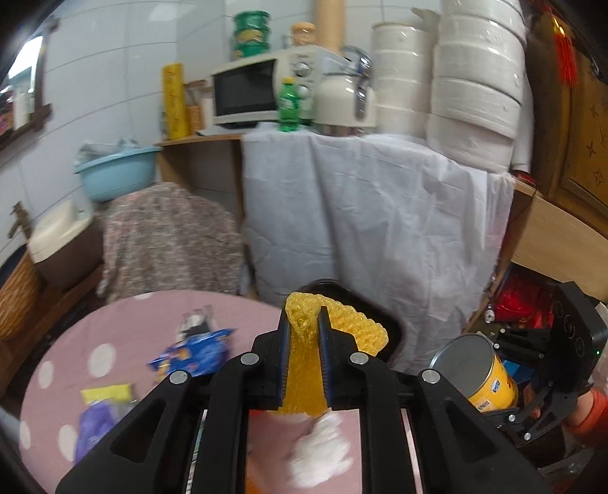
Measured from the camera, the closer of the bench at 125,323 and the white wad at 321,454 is the white wad.
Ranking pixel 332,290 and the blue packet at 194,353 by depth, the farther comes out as pixel 332,290.
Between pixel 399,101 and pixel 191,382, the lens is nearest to pixel 191,382.
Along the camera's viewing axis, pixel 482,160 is 341 mm out.
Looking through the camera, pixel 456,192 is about 402 mm away.
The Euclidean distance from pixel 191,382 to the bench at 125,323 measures 409 mm.
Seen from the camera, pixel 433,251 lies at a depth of 476 mm.
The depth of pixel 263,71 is 556 mm.
